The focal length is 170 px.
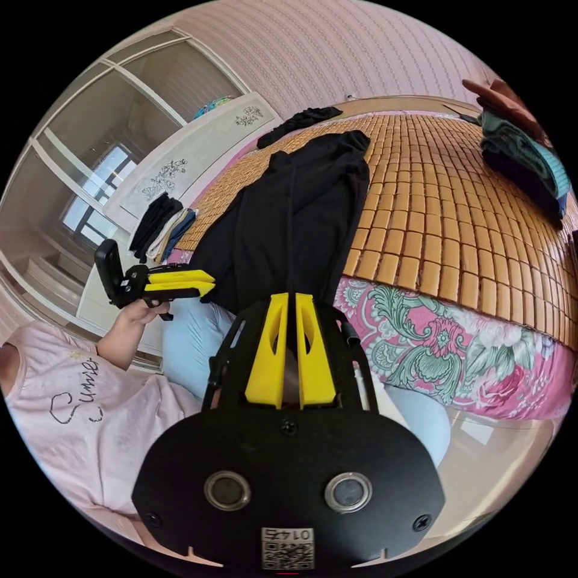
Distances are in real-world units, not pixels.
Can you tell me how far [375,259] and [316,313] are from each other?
0.492ft

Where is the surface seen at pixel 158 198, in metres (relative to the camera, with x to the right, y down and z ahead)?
(-0.600, -0.434, 0.548)

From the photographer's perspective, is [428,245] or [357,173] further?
[357,173]

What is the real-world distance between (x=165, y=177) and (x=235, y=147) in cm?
66.3

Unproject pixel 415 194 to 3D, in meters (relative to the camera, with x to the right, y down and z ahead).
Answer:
(0.205, -0.167, 0.204)

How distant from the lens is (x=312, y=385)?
6.1 cm

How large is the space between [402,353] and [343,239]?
0.171 meters

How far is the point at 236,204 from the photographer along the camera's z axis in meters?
0.463

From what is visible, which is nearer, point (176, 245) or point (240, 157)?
point (176, 245)

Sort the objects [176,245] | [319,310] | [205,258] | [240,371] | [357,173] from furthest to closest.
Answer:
[176,245] > [205,258] > [357,173] > [319,310] > [240,371]

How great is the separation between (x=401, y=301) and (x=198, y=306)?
19.70 inches

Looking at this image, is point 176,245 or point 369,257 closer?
point 369,257

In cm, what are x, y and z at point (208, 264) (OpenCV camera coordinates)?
(-21.4, -7.9, 40.2)

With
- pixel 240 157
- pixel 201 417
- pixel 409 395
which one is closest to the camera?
pixel 201 417

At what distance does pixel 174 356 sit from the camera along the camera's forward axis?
0.404 metres

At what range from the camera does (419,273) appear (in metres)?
0.163

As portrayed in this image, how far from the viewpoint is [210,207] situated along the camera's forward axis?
661 mm

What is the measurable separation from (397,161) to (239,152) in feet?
4.708

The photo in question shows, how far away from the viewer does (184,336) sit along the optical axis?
418 millimetres

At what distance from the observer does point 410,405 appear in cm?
14.1

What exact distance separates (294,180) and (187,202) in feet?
3.534

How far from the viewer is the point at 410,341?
0.152 m

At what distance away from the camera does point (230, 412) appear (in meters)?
0.047
